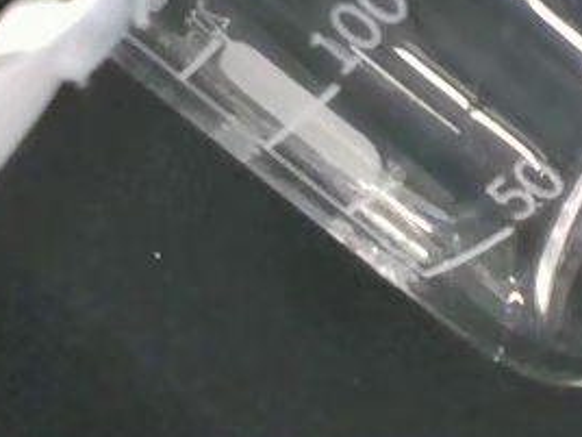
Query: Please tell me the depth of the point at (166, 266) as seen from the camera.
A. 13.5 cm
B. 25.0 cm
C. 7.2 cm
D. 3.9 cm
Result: B.
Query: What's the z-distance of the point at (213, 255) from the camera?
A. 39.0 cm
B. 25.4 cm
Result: B.
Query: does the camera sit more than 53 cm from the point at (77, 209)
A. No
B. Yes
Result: A.
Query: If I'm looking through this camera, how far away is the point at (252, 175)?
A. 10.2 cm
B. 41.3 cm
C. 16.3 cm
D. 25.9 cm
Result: D.
